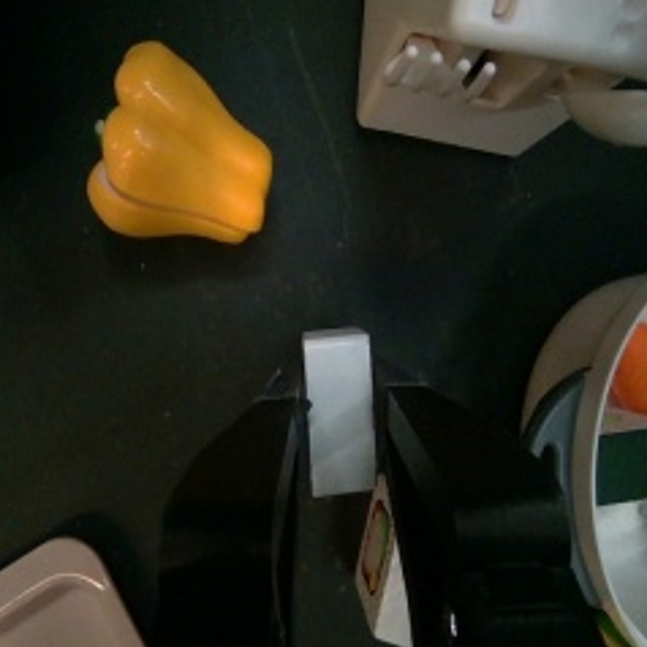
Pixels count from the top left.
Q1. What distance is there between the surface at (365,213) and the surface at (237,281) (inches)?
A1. roughly 2.3 inches

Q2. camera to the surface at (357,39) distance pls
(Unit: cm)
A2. roughly 18.4 centimetres

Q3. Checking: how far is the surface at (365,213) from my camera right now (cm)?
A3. roughly 18.2 centimetres

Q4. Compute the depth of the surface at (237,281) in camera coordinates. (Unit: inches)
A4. roughly 6.9 inches

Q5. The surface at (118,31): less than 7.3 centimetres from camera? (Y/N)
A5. N

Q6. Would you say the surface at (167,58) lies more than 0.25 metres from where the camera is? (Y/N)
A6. N

